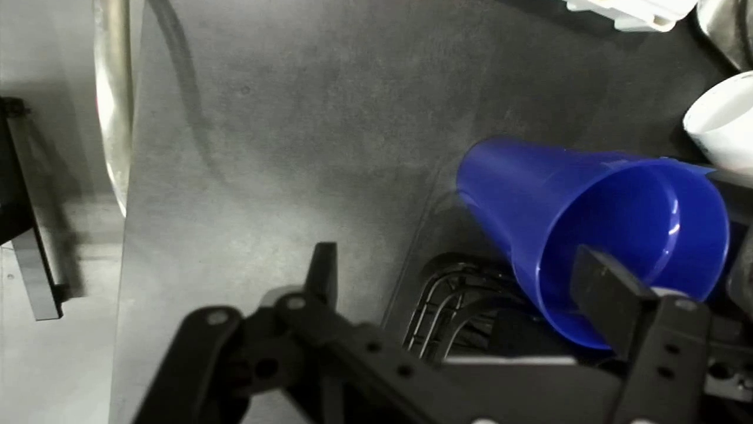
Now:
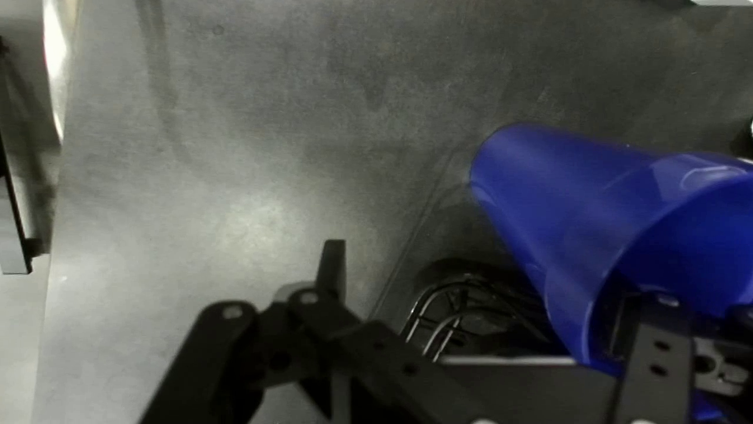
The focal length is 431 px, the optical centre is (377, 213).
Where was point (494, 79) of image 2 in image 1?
[467, 105]
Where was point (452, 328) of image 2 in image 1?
[454, 310]
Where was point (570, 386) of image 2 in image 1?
on the gripper
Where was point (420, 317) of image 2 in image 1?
[427, 302]
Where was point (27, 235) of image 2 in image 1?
[56, 282]
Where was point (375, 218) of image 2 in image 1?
[381, 226]
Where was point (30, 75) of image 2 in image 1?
[51, 132]
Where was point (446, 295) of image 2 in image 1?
[447, 283]
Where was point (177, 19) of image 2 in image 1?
[213, 85]
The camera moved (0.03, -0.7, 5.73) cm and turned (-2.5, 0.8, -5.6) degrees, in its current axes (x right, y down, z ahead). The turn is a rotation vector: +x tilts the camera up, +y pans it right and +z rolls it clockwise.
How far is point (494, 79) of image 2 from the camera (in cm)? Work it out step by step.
Match in image 1: (467, 105)
Lens distortion: small
Without the rotation = (467, 105) rotated by (2.5, -0.8, 5.6) degrees = (473, 94)
Shift in x = 473 − 494 = -21 px
Pixels from centre = 473 − 377 = 96 px
Depth = (focal length × move right − pixels from centre × move ahead) / shift = (431 × 0.03 − 96 × 5.73) / (-21) = (12.93 − 550.08) / (-21) = -537.15 / (-21) = 25.6 cm
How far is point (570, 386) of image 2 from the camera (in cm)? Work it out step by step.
Match in image 1: it moves with the camera, so can't triangulate
Depth by eye ≈ 8.8 cm
